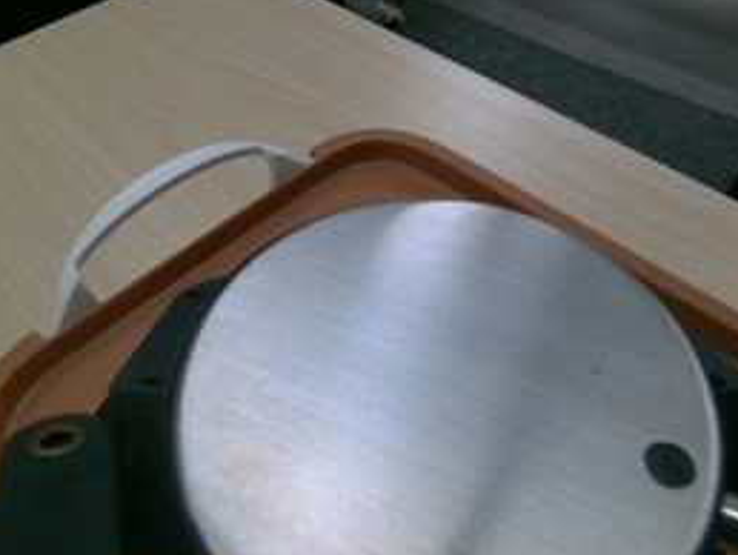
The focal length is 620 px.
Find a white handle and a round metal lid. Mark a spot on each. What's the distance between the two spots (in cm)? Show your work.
White handle: at (78, 301), depth ≈ 18.3 cm
Round metal lid: at (447, 433), depth ≈ 6.6 cm
Gap across the image ≈ 9.1 cm
Depth gap = 18.3 − 6.6 = 11.7 cm
Total distance = √(gap across the image² + depth gap²) = √(9.1² + 11.7²) = 14.8 cm
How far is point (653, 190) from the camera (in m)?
0.349
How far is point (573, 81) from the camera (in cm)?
147.9
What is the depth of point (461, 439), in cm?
6.6
